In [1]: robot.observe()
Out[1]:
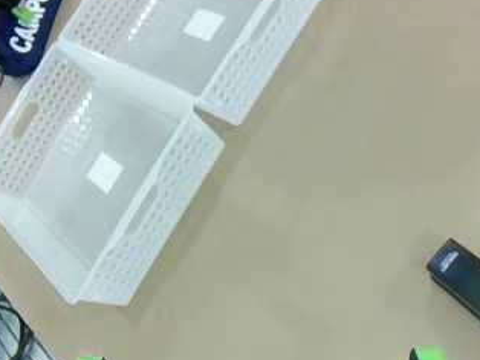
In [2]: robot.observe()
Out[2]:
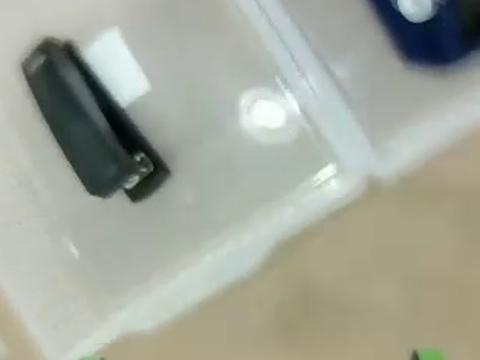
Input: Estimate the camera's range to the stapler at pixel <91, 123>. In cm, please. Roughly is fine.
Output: 31
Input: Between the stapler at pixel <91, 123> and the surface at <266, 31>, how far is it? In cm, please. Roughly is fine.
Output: 11
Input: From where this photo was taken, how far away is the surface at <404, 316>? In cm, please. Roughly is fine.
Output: 33
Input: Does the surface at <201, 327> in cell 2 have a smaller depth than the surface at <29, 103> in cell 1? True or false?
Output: true
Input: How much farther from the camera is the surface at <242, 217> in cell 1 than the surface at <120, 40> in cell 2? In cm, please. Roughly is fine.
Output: 15
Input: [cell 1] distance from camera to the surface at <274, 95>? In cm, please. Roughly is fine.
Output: 54
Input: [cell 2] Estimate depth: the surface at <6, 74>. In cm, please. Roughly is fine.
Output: 38
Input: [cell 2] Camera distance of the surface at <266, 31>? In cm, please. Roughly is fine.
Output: 28
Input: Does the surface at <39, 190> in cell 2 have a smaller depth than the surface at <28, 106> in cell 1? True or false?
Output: true
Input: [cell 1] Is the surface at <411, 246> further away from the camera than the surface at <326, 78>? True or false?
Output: false
